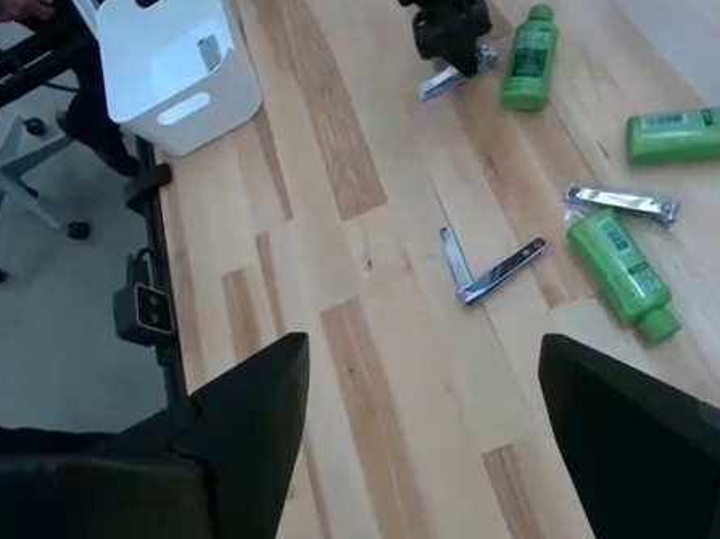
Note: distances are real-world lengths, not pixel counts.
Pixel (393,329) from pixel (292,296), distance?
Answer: Around 4.0 inches.
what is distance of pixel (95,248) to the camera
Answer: Around 69.0 inches.
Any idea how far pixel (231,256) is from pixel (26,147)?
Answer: Around 75.3 inches.
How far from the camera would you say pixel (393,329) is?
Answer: Around 17.0 inches.
